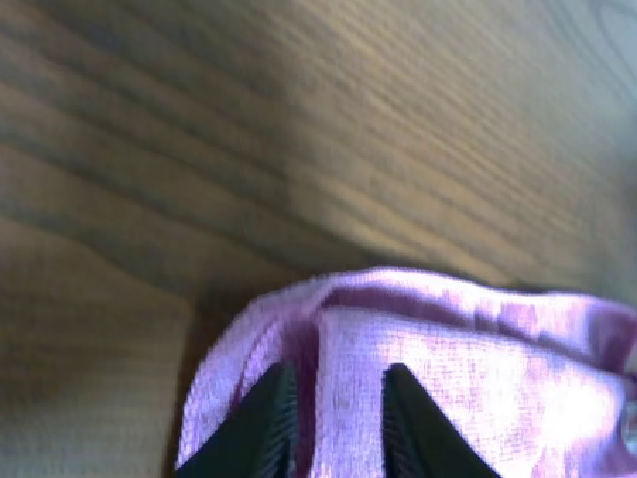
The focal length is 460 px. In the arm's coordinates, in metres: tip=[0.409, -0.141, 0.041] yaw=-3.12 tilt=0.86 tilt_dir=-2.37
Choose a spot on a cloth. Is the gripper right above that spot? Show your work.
Cloth: at (514, 357)
Where the gripper would land: (226, 353)
Error right in the image ≈ 0.139 m
Error up in the image ≈ -0.016 m
Image right, in the arm's axes = (cos(yaw), sin(yaw)) = (cos(-3.12), sin(-3.12)) = (-1.000, -0.022)
Image up, in the arm's axes = (-sin(yaw), cos(yaw)) = (0.022, -1.000)
Move = error right × image right + error up × image up = 0.139 × (-1.000, -0.022) + (-0.016) × (0.022, -1.000) = (-0.139, 0.013) m
Target = tip + move = (0.409, -0.141) + (-0.139, 0.013) = (0.270, -0.128) m
Distance to move = √((-0.139)² + 0.013²) = 0.140 m
Lined up (within 0.02 m)? 0.140 ≥ 0.02, so no
